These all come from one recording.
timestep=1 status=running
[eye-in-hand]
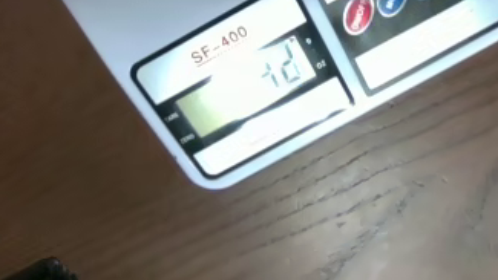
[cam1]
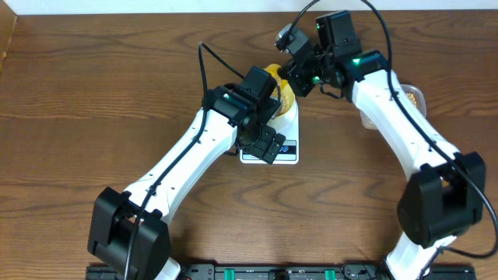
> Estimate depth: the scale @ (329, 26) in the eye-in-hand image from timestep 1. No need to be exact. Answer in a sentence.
Judging by eye, the scale @ (329, 26) in the eye-in-hand image from timestep 1 is 0.18 metres from the camera.
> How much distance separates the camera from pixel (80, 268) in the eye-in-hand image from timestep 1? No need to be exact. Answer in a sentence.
The camera depth at pixel (80, 268) in the eye-in-hand image from timestep 1 is 0.24 metres.
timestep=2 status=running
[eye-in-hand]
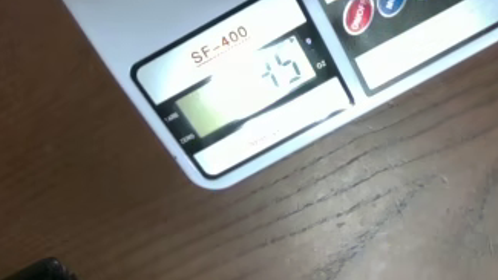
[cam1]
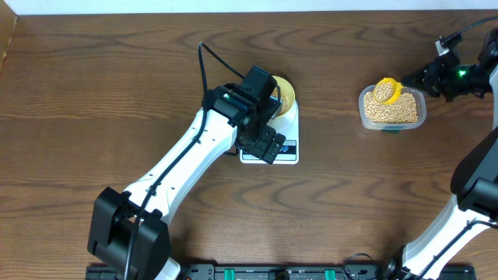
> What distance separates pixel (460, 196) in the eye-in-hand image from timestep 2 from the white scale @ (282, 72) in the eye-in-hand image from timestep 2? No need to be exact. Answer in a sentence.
A straight line from pixel (460, 196) in the eye-in-hand image from timestep 2 to the white scale @ (282, 72) in the eye-in-hand image from timestep 2 would be 0.11 metres long.
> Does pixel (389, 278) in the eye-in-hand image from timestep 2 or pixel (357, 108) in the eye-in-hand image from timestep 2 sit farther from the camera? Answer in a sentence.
Of the two, pixel (389, 278) in the eye-in-hand image from timestep 2 and pixel (357, 108) in the eye-in-hand image from timestep 2, the farther is pixel (389, 278) in the eye-in-hand image from timestep 2.
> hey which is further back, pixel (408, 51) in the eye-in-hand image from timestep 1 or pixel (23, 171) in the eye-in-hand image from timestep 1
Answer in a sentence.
Checking pixel (408, 51) in the eye-in-hand image from timestep 1 against pixel (23, 171) in the eye-in-hand image from timestep 1, the farther from the camera turns out to be pixel (23, 171) in the eye-in-hand image from timestep 1.
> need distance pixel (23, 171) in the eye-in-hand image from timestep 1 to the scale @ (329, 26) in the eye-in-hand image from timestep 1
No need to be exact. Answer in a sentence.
The distance of pixel (23, 171) in the eye-in-hand image from timestep 1 from the scale @ (329, 26) in the eye-in-hand image from timestep 1 is about 0.14 metres.
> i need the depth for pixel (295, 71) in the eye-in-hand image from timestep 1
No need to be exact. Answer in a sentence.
Along the camera's viewing axis, pixel (295, 71) in the eye-in-hand image from timestep 1 is 0.19 metres out.
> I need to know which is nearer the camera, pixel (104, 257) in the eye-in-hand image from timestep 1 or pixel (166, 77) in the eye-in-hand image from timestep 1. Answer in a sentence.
Of pixel (104, 257) in the eye-in-hand image from timestep 1 and pixel (166, 77) in the eye-in-hand image from timestep 1, the camera is closer to pixel (166, 77) in the eye-in-hand image from timestep 1.
